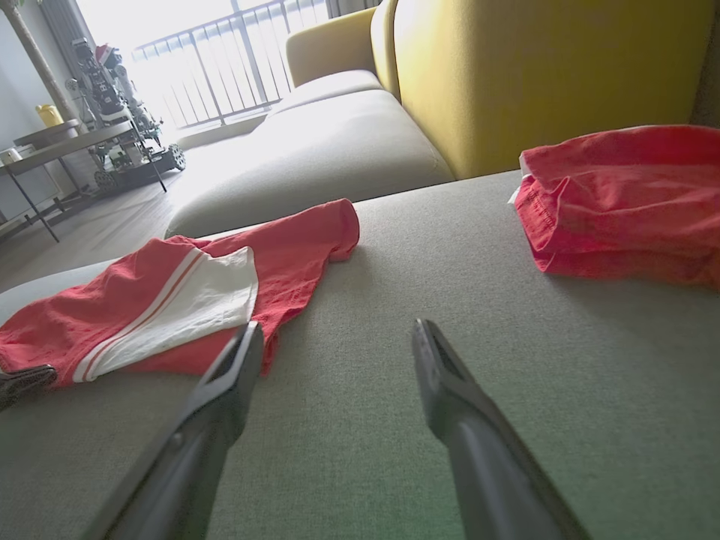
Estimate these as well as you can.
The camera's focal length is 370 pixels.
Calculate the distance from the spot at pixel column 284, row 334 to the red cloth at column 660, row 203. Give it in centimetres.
Straight line: 24.5 centimetres.
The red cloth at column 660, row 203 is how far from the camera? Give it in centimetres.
Its depth is about 22.6 centimetres.
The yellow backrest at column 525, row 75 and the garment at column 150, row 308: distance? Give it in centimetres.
Approximately 54.4 centimetres.
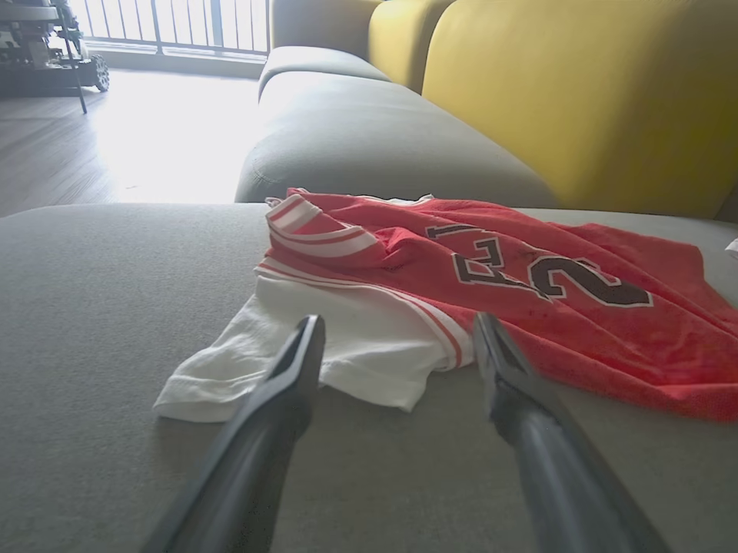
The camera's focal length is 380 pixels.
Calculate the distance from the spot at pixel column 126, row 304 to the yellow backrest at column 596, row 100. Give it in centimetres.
Straight line: 74.1 centimetres.
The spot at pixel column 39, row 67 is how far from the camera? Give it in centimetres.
Its depth is about 205.5 centimetres.
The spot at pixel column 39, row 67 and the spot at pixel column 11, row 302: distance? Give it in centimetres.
Approximately 267.0 centimetres.
